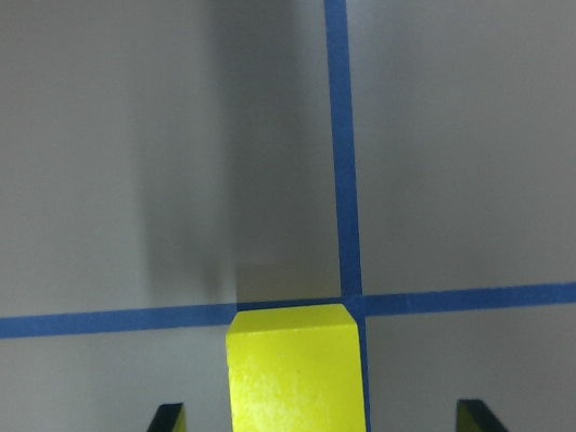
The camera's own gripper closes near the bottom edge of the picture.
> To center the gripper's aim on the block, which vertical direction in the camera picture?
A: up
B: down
A
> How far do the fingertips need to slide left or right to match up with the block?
Left by 0.3 inches
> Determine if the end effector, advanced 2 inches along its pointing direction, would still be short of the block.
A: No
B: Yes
A
